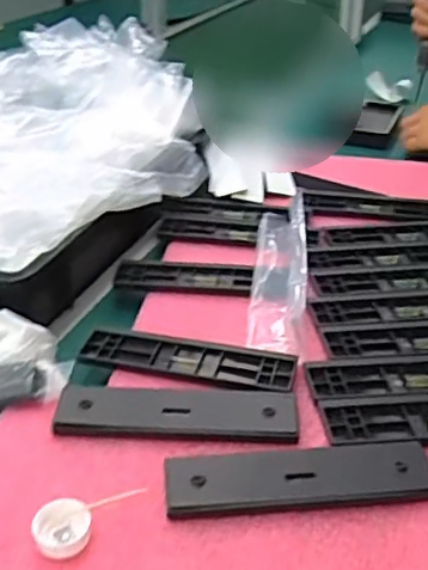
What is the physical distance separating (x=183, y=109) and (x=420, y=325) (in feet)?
1.268

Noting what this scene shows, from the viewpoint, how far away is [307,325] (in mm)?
551

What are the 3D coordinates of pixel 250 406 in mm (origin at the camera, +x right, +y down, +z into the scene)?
(24, 81, 469)

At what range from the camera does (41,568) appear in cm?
37.5

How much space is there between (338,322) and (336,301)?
0.092ft

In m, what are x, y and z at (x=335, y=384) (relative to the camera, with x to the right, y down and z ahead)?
(0.086, 0.070, 0.498)

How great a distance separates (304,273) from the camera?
56.2 centimetres

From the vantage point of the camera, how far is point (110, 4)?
222.3 centimetres

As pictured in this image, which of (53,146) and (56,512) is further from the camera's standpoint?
(53,146)

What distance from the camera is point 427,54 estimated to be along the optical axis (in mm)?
992

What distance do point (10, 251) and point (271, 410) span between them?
250 millimetres

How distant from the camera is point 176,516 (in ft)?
1.314

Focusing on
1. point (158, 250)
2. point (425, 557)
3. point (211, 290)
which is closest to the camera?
point (425, 557)

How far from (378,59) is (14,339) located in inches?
47.08

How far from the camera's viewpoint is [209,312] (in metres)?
0.588

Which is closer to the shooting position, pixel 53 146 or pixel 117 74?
pixel 53 146

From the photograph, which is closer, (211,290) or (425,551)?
(425,551)

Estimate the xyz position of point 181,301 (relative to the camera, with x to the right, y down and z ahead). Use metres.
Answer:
(-0.028, 0.014, 0.600)

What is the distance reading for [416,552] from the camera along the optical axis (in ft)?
1.264

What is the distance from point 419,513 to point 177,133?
51.4 cm

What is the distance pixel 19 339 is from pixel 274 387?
0.624ft

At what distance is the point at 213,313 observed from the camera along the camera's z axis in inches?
23.11

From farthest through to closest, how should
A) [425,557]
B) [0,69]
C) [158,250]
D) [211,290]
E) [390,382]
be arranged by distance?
[0,69], [158,250], [211,290], [390,382], [425,557]
